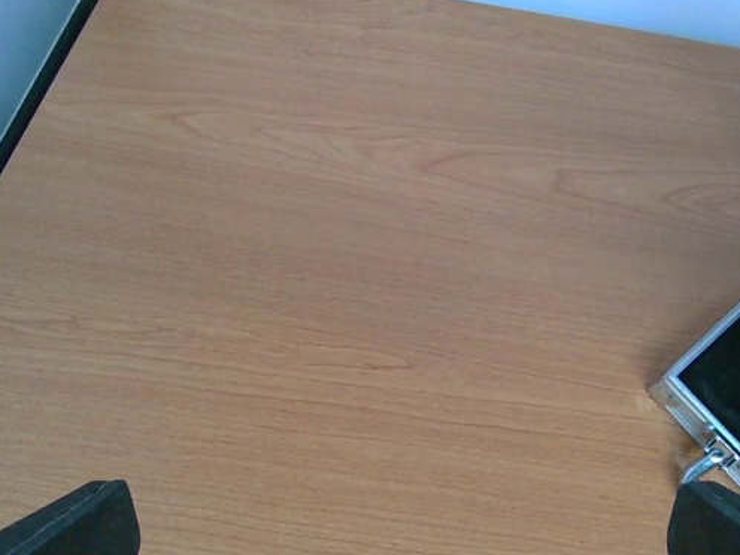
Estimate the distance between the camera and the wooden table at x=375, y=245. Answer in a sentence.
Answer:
The depth at the wooden table at x=375, y=245 is 17.0 inches.
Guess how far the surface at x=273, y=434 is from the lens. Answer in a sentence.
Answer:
The surface at x=273, y=434 lies at roughly 14.3 inches from the camera.
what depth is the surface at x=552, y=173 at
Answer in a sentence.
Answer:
In this image, the depth of the surface at x=552, y=173 is roughly 18.6 inches.
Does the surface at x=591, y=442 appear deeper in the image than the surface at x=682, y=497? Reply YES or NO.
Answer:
YES
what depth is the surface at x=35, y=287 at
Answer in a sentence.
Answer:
The depth of the surface at x=35, y=287 is 16.0 inches.
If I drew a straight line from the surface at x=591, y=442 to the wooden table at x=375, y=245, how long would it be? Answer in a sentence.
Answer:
The real-world distance between the surface at x=591, y=442 and the wooden table at x=375, y=245 is approximately 8.0 inches.
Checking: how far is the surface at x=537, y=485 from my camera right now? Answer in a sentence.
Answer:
In camera coordinates, the surface at x=537, y=485 has a depth of 14.0 inches.
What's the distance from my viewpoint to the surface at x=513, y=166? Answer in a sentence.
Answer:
The depth at the surface at x=513, y=166 is 18.7 inches.
